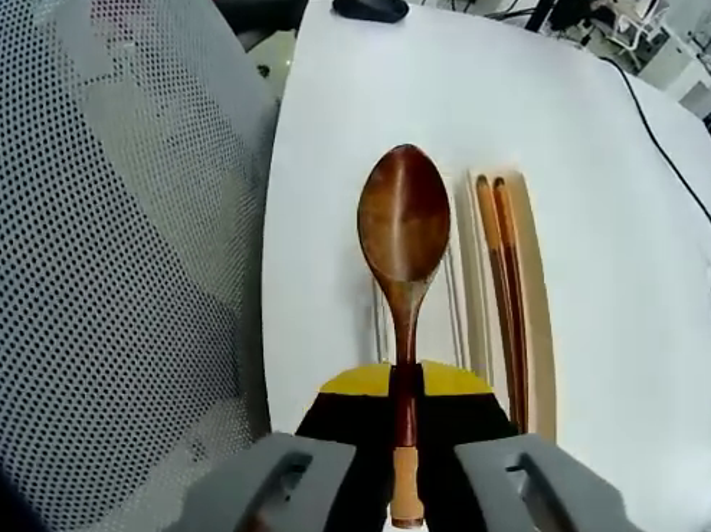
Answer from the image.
dist the white desk at (x=599, y=151) to the cutlery case at (x=534, y=309)? No need to be exact. Tell me briefly.

Looks like 10 inches.

How far back from the lens is the cutlery case at (x=534, y=309)? No need to be exact. Answer in a sentence.

It's 8 inches away.

From where this photo was taken, how far away is the white desk at (x=599, y=151)? No need to be exact. Answer in a sentence.

The camera is 10 inches from the white desk at (x=599, y=151).

Camera distance of the point at (x=216, y=420)? No need to be exact. Answer in a sentence.

The camera is 6 inches from the point at (x=216, y=420).

In the actual world, the point at (x=153, y=301) is how far from the point at (x=338, y=222)? No need to be exact. Tell me briefly.

Somewhere around 5 inches.

Which is at less depth: the point at (x=338, y=222) or the point at (x=153, y=301)? Tell me briefly.

The point at (x=153, y=301), I think.

what is distance of the point at (x=190, y=378) to the camera
No need to be exact. Tell me briefly.

6 inches, roughly.

